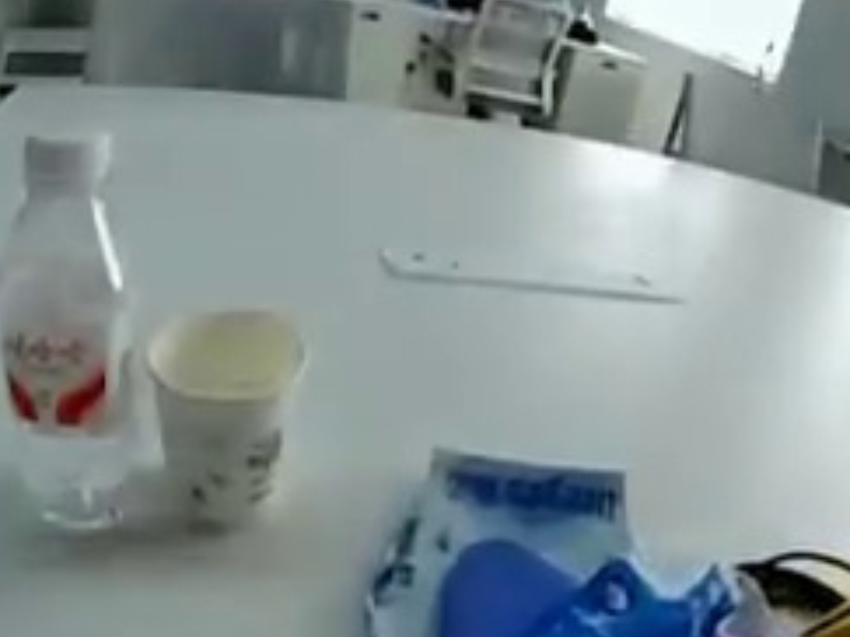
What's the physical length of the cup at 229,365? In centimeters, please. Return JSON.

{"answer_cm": 9.4}

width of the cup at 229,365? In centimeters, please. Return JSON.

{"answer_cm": 5.2}

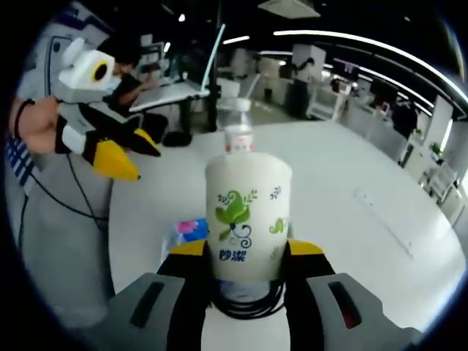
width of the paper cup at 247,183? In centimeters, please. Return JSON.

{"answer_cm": 5.4}

